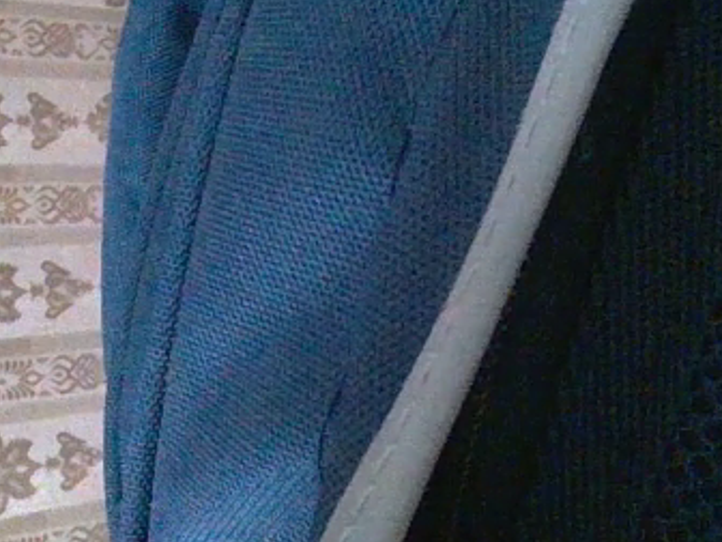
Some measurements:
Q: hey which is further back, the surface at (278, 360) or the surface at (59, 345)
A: The surface at (59, 345) is more distant.
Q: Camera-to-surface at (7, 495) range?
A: The depth is 25.3 inches.
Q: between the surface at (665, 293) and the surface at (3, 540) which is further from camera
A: Looks like the surface at (3, 540).
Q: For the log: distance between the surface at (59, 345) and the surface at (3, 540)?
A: Around 6.3 inches, point to point.
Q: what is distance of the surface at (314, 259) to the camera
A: 3.9 inches, roughly.
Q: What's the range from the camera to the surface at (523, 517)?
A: The camera is 3.5 inches from the surface at (523, 517).
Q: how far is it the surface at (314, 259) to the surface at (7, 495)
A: Straight line: 25.0 inches.
